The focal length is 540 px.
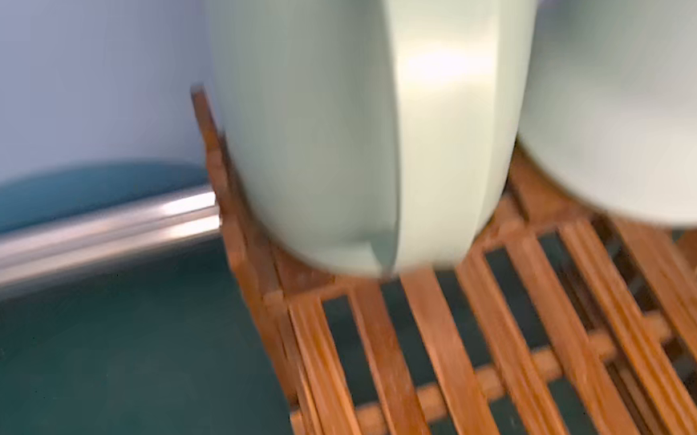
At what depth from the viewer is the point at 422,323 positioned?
1.146 ft

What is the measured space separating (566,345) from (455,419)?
89 mm

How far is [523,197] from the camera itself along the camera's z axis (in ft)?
0.823

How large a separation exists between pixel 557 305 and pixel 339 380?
0.506 ft

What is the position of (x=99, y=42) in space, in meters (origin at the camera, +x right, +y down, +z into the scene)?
(-0.176, -0.112, 0.411)

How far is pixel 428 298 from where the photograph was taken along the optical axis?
35.9 cm

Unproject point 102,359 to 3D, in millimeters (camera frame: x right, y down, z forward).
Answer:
(-235, 129, 505)

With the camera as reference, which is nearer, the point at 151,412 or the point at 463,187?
the point at 463,187

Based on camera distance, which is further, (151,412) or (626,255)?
(151,412)

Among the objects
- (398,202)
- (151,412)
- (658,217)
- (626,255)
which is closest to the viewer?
(398,202)

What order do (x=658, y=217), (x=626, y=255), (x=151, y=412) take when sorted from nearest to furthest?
(x=658, y=217) → (x=626, y=255) → (x=151, y=412)

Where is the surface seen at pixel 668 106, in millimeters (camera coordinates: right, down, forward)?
(118, -36, 206)

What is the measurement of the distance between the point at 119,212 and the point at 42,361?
159mm

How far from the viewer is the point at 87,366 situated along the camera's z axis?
1.645ft

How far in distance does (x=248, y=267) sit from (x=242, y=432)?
0.282 meters

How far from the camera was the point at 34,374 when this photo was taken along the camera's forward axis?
1.636 feet

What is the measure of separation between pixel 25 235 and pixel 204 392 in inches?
7.93

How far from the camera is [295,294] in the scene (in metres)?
0.235

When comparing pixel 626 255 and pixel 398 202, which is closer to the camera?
pixel 398 202

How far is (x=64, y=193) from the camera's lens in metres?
0.493

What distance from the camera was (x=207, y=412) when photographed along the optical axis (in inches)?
18.58

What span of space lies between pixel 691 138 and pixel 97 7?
36.3 cm

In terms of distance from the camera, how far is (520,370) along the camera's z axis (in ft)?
1.090
